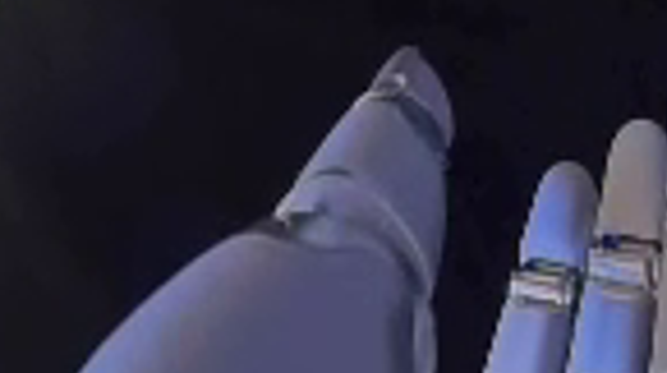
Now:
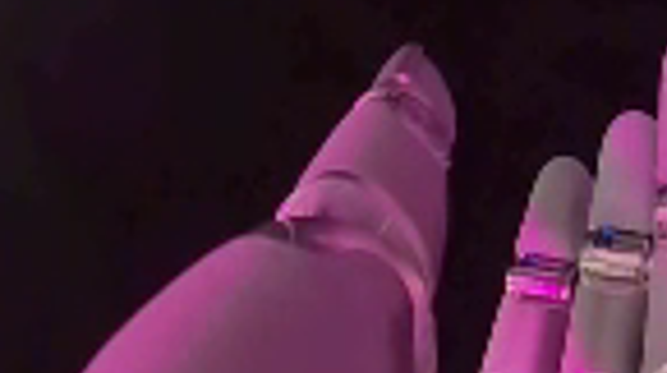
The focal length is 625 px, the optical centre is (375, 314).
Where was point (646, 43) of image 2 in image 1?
[664, 68]
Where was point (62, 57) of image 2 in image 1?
[87, 143]
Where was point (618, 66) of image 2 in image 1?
[646, 85]
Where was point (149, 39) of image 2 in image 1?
[171, 116]
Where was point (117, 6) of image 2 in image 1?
[137, 86]
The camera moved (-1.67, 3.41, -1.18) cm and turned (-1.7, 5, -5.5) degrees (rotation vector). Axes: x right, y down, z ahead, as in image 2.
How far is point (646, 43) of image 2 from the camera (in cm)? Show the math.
Match in image 1: (664, 68)
Lens distortion: too large to triangulate
Estimated depth ~ 67.0 cm
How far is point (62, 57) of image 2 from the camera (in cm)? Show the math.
Match in image 1: (87, 143)
Lens distortion: too large to triangulate
Estimated depth ~ 88.9 cm
